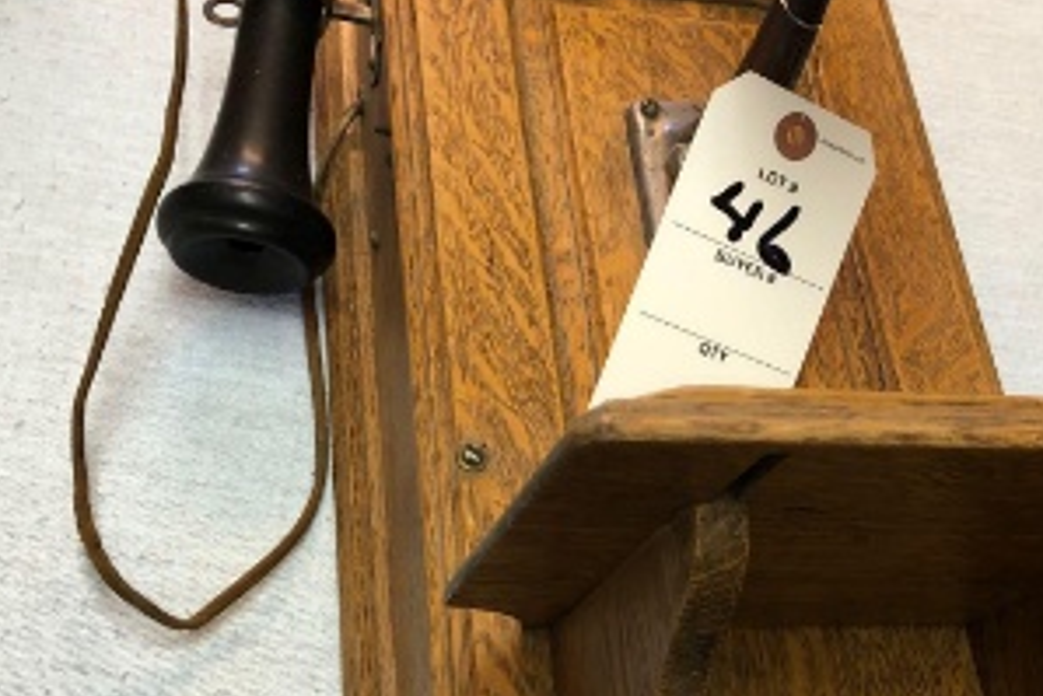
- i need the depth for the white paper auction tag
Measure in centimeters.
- 65.5 centimetres
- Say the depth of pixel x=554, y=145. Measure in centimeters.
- 70.1 centimetres
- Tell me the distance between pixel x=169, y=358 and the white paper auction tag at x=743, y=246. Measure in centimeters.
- 19.1 centimetres
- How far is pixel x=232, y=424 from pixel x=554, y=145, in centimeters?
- 13.0 centimetres
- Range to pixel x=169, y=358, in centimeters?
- 73.1 centimetres
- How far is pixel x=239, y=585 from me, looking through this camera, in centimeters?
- 68.9 centimetres
